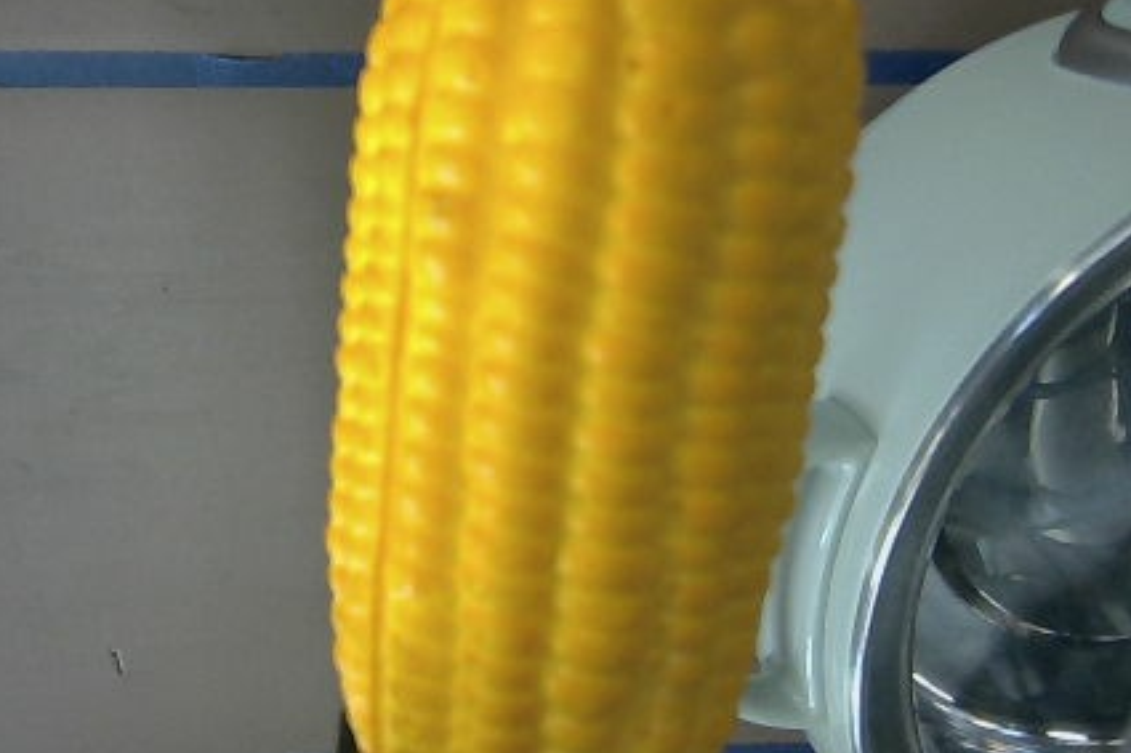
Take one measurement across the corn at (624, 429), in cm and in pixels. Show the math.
Real span ≈ 4.5 cm
Edges: (339, 402), (800, 446)
Span in the image = √((800 - 339)² + (446 - 402)²) = 463 px
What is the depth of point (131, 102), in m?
0.346
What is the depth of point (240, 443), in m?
0.383
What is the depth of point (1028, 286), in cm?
24.3
